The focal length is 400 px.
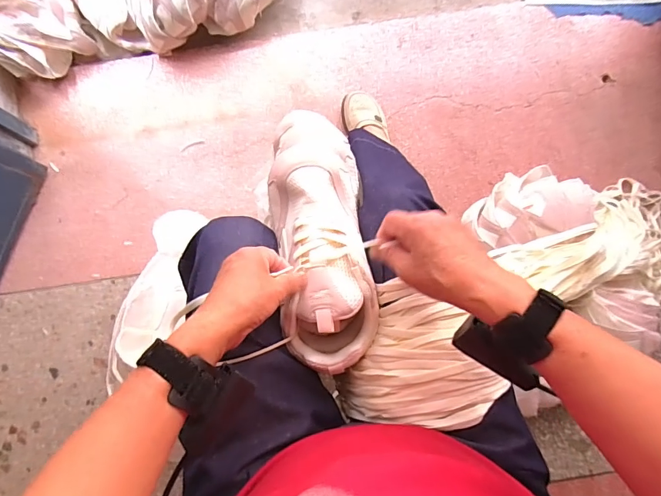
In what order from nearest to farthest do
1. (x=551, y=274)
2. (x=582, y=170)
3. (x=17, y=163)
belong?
(x=551, y=274)
(x=17, y=163)
(x=582, y=170)

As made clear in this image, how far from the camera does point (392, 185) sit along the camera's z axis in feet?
1.600

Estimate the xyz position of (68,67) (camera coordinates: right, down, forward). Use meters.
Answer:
(-0.603, -0.414, 0.917)

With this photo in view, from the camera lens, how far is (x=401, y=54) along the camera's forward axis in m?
0.931

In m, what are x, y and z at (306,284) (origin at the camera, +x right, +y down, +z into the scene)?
(-0.025, 0.037, 0.409)

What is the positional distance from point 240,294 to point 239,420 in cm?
14.5

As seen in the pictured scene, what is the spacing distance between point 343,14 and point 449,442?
95.3 cm

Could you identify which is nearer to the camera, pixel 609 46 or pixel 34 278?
pixel 34 278

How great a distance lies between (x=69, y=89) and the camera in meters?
0.918

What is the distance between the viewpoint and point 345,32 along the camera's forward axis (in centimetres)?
93.7

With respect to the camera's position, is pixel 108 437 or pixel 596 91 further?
pixel 596 91

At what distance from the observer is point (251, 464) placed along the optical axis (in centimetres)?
38.1

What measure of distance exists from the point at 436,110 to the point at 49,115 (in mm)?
877

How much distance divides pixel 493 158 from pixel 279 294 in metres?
0.720

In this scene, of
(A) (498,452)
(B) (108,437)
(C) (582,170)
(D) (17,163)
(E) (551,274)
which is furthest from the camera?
(C) (582,170)

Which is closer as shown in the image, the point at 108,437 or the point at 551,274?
the point at 108,437

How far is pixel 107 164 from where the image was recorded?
0.894 m

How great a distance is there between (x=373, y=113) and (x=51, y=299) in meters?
0.789

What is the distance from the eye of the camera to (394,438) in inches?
13.48

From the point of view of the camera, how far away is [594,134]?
36.13 inches

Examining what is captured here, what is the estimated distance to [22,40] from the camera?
822 millimetres

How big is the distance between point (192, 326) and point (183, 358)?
2.4 cm

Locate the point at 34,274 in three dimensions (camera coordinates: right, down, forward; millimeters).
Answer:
(-633, 56, 850)
